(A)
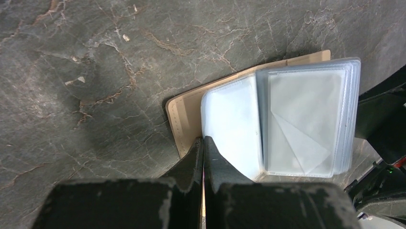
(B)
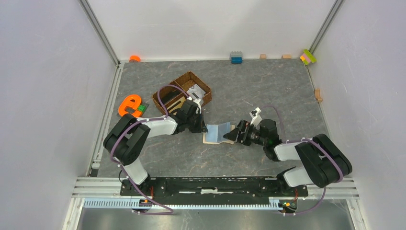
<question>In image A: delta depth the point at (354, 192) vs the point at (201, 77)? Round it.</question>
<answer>0.21 m.</answer>
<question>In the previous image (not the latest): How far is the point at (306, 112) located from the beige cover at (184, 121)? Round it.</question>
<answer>0.09 m.</answer>
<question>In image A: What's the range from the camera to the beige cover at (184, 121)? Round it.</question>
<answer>0.14 m.</answer>
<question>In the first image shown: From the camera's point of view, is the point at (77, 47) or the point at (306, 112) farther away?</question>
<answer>The point at (306, 112).</answer>
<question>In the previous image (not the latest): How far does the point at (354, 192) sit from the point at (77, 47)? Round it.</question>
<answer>0.43 m.</answer>
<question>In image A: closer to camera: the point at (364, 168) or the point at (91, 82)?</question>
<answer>The point at (91, 82).</answer>
